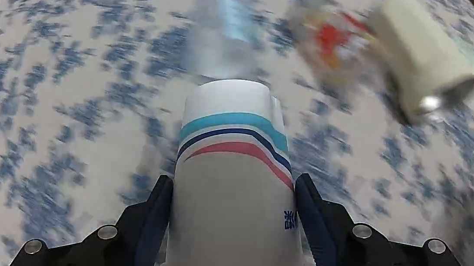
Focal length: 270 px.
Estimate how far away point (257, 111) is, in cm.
11.9
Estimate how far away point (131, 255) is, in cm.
6.9
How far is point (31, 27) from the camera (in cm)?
25.6
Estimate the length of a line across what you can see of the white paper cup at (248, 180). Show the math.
True size ≈ 5.1 cm
Opposite edges: (173, 191), (292, 174)
Size in pixels = √((292 − 173)² + (191 − 174)²) = 120 px
